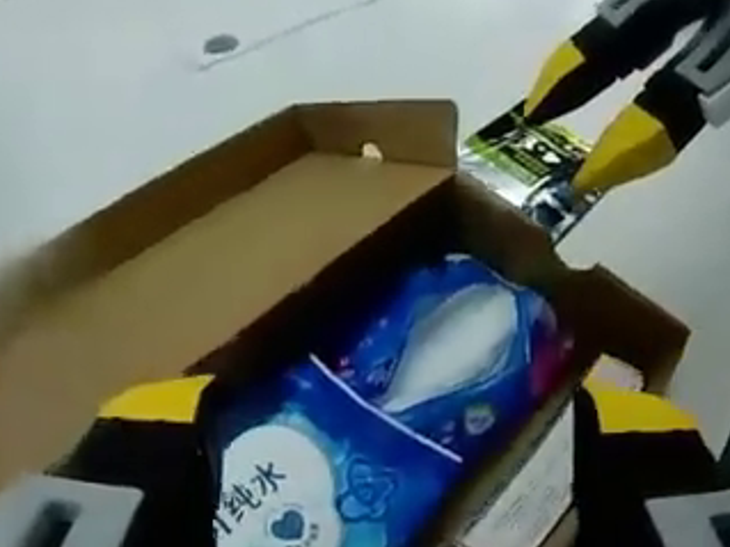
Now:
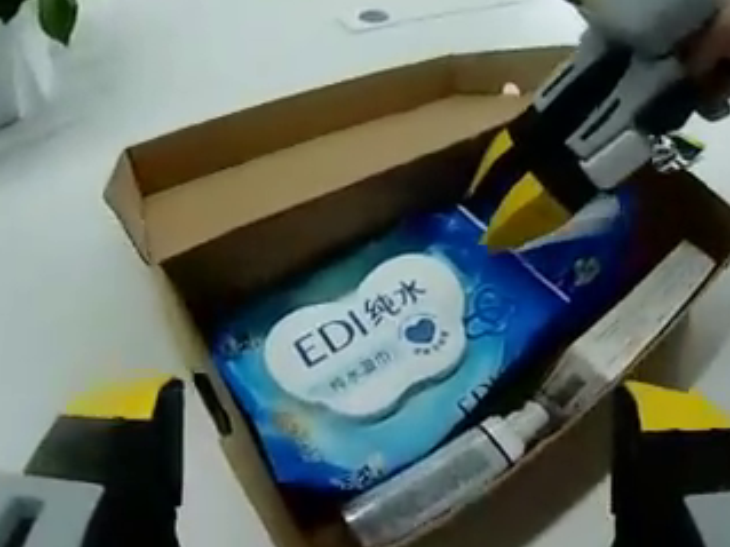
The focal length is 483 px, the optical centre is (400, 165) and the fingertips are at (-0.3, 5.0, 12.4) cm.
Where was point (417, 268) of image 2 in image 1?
[273, 445]
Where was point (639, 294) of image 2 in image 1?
[543, 457]
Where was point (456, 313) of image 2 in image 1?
[325, 497]
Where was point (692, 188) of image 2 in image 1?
[606, 294]
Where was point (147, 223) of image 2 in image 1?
out of view
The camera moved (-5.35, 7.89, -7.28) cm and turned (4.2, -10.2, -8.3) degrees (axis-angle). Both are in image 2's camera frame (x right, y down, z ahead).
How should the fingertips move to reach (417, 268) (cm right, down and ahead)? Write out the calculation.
Match in image 1: (273, 445)
Lens distortion: too large to triangulate
Estimated depth ≈ 26.3 cm
Right of the camera = (x − centre x) × depth / focal length = (417 − 400) × 26.3 / 483 = 0.9 cm
Down from the camera = (y − centre y) × depth / focal length = (268 − 165) × 26.3 / 483 = 5.6 cm
Offset = (right, down, depth) − fingertips = (0.9, 5.6, 26.3) − (-0.3, 5.0, 12.4) = (1.2, 0.6, 13.9) cm
Between the fingers? no
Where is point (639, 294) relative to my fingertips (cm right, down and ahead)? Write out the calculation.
Match in image 1: (543, 457)
Lens distortion: too large to triangulate
Estimated depth ≈ 22.6 cm
Right of the camera ≈ 12.6 cm
Down from the camera ≈ 6.8 cm
Offset = (right, down, depth) − fingertips = (12.6, 6.8, 22.6) − (-0.3, 5.0, 12.4) = (12.9, 1.8, 10.2) cm
Between the fingers? no
